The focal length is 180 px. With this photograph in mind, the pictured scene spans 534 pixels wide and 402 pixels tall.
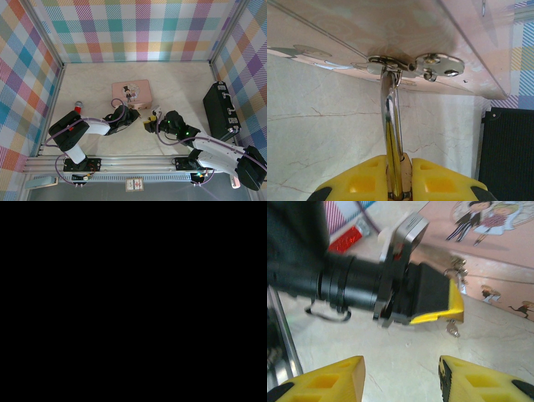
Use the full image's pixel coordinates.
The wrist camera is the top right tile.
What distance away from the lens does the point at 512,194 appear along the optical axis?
40.2 cm

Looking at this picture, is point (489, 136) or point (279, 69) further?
point (489, 136)

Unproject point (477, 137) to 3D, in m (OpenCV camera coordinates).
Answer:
(0.195, 0.094, 0.455)

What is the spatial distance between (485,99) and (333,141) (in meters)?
0.493

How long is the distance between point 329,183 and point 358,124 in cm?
6.7

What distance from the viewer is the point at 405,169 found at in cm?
7.7

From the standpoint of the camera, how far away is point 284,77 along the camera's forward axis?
0.289ft

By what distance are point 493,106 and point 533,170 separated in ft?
0.937

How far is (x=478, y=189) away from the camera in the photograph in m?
0.061

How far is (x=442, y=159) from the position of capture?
0.880 ft

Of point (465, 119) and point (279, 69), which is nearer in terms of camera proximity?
point (279, 69)

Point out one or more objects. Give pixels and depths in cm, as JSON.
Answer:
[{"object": "pink tin", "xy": [392, 25], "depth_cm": 4.4}, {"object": "padlock", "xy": [391, 121], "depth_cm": 6.6}]

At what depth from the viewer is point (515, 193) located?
1.310 feet

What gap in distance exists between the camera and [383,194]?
6.1 centimetres

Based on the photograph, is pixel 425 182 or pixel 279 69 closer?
pixel 425 182

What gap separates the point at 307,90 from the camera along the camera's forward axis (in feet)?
0.322

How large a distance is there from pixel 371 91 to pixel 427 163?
7.5 cm

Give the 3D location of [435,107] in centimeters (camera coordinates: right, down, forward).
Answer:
(4.7, 0.9, 23.8)
